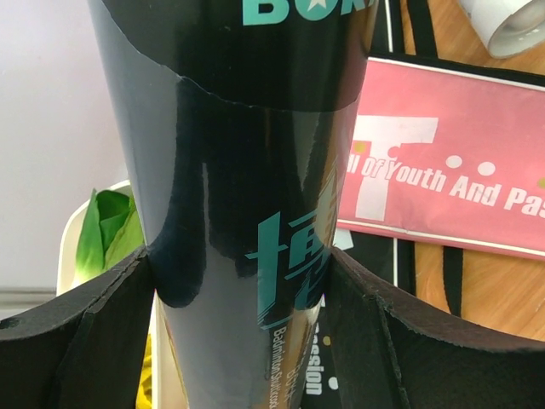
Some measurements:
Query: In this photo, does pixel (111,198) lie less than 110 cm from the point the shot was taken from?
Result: yes
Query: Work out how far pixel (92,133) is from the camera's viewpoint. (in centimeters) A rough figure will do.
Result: 62
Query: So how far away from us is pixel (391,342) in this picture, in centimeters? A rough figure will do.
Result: 8
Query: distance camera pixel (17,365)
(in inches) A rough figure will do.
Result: 2
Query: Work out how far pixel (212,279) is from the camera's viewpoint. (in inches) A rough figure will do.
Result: 4
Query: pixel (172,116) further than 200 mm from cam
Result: no
